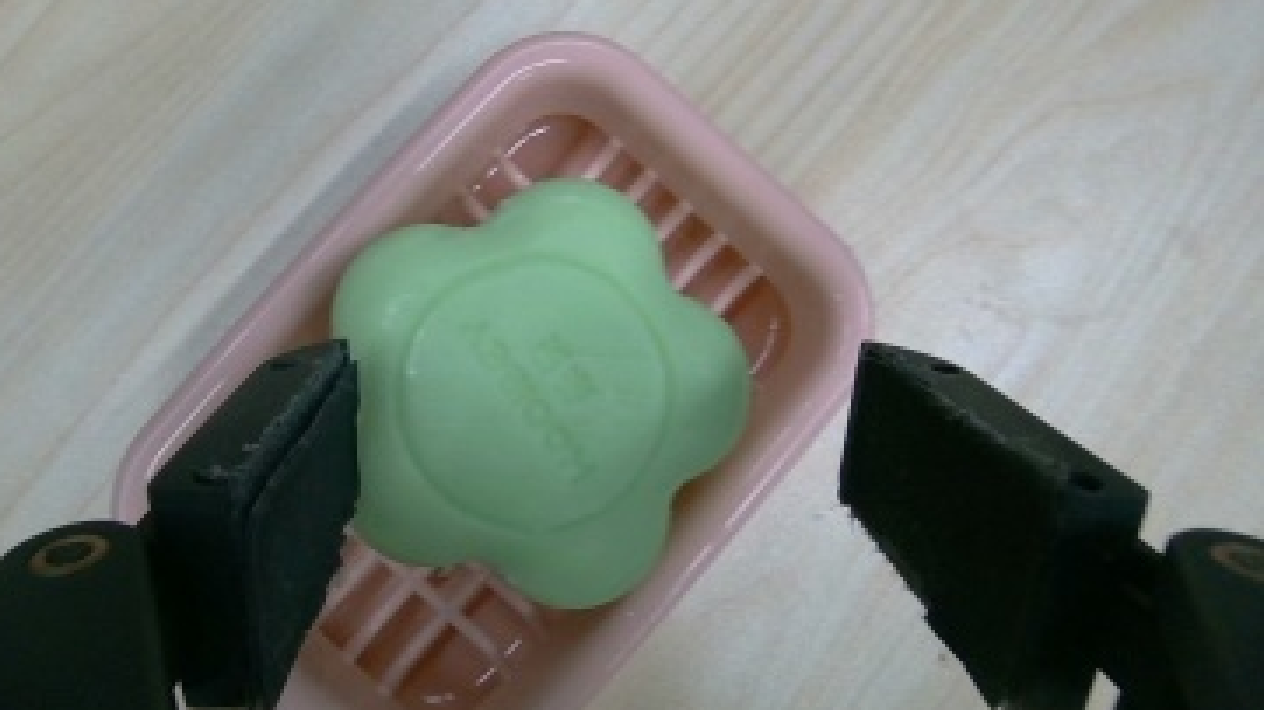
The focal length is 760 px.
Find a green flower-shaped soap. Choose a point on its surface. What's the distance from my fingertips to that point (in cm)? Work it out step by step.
Where the fingertips would meet: at (600, 393), depth ≈ 11.4 cm
Green flower-shaped soap: at (547, 389), depth ≈ 10.7 cm
Forward = object depth - fingertip depth = 10.7 - 11.4 = -0.7 cm
Right of the fingertips ≈ -0.8 cm
Down from the fingertips ≈ -0.1 cm
Straight-line distance = sqrt(forward^2 + right^2 + down^2) = sqrt((-0.7)^2 + (-0.8)^2 + (-0.1)^2) = 1.1 cm
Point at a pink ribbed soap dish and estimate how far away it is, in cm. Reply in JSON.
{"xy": [807, 274], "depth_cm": 13.4}
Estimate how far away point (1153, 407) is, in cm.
16.5
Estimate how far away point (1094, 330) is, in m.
0.166
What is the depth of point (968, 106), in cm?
16.6
